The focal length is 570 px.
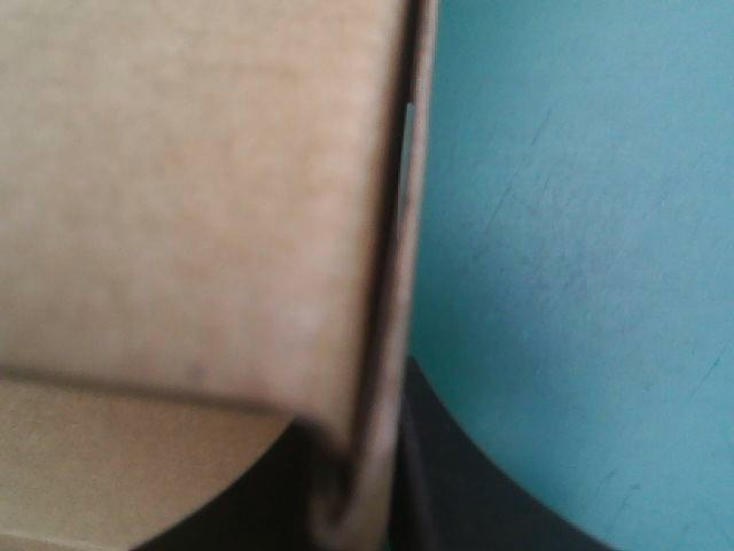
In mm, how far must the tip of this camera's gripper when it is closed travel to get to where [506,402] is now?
234

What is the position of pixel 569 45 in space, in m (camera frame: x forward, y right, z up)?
(0.354, 0.126, 0.126)

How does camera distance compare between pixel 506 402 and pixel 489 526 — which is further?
pixel 506 402

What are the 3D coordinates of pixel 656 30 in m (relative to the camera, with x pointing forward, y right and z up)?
(0.341, 0.173, 0.130)

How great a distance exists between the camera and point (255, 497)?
7.0 centimetres

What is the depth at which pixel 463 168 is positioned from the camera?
36.1cm

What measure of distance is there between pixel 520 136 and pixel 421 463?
1.002 ft

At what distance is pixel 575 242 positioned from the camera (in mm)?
337

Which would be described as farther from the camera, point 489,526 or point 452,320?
point 452,320

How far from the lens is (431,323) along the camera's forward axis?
35.3 centimetres

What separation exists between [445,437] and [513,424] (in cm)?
26.6

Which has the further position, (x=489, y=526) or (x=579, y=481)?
(x=579, y=481)

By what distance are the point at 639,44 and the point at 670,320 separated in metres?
0.164

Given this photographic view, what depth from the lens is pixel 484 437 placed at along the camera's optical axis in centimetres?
33.5

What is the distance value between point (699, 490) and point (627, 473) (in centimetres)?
3.5

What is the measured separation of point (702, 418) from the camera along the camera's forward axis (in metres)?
0.306

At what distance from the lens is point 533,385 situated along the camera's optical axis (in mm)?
332

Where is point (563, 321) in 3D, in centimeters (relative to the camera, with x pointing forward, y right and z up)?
(33.2, 11.5, -4.3)

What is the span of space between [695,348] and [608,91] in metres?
0.156

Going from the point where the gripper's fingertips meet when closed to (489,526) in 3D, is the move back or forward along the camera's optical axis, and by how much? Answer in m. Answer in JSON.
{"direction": "back", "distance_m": 0.058}

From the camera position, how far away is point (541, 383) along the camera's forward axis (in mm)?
330

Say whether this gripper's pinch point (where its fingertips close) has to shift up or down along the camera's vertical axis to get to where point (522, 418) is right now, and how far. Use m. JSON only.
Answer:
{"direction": "down", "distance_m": 0.066}

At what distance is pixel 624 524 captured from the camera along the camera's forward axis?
0.309 m

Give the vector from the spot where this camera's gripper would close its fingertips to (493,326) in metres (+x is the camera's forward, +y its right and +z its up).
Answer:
(0.220, 0.076, -0.015)

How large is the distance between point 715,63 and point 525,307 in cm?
17.7
